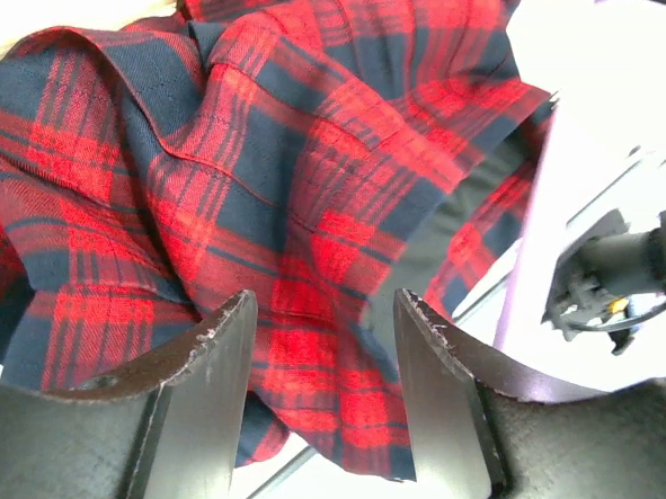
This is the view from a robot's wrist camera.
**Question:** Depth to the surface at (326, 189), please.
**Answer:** 20.4 cm

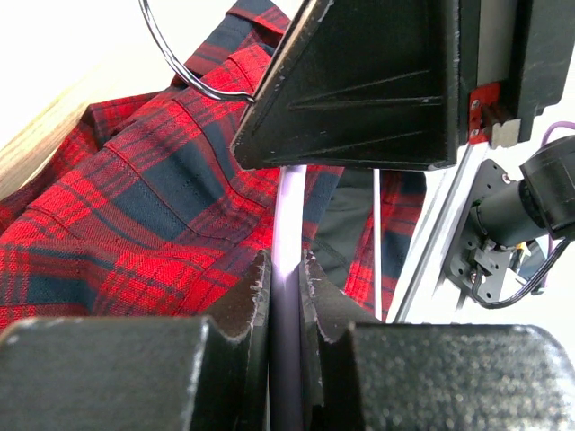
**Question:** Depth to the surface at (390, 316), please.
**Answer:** 33.3 cm

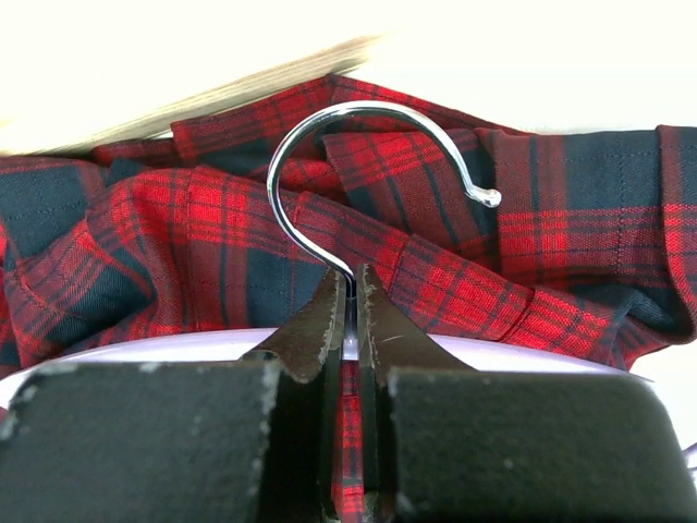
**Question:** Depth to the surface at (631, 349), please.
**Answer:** 21.8 cm

